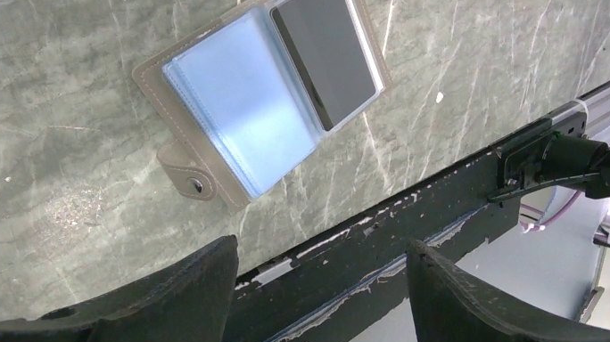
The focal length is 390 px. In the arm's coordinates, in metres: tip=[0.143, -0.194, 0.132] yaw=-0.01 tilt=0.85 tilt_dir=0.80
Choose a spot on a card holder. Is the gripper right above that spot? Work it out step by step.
Card holder: pixel (230, 85)
Spot straight below the gripper: (210, 181)
Error right in the image ~ 0.013 m
Error up in the image ~ 0.056 m
Image right, in the arm's axes = (cos(yaw), sin(yaw)) = (cos(-0.01), sin(-0.01)) = (1.000, -0.010)
Image up, in the arm's axes = (-sin(yaw), cos(yaw)) = (0.010, 1.000)
Move = error right * image right + error up * image up = 0.013 * (1.000, -0.010) + 0.056 * (0.010, 1.000) = (0.014, 0.056) m
Target = tip + move = (0.143, -0.194) + (0.014, 0.056) = (0.157, -0.138) m
Length of the move = sqrt(0.014**2 + 0.056**2) = 0.058 m
Lined up (within 0.02 m)? 0.058 >= 0.02, so no
